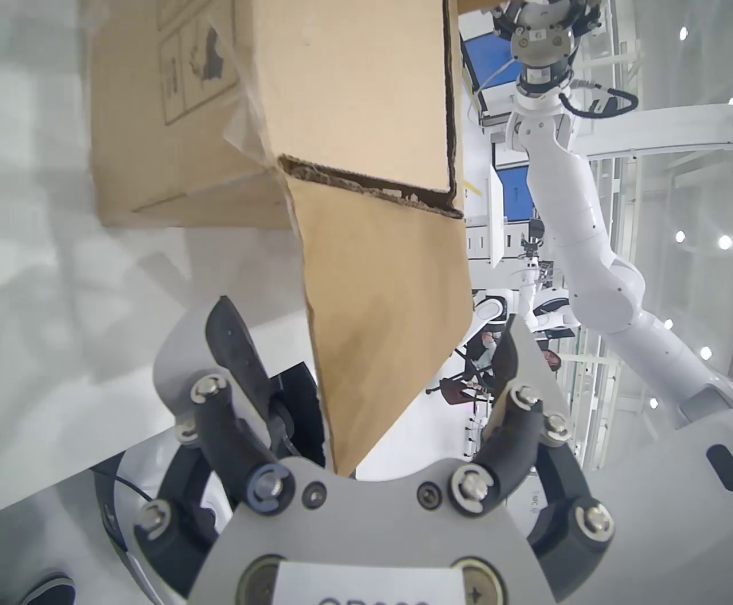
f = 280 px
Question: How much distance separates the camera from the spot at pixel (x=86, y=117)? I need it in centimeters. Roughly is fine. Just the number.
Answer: 15

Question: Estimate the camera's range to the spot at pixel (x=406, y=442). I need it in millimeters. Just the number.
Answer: 2395

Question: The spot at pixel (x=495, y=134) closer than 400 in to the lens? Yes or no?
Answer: Yes

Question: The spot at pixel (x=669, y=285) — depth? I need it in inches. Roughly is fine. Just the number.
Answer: 194

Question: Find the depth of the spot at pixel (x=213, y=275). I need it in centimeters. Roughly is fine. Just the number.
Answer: 23

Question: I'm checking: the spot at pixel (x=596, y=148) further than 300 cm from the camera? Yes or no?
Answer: Yes

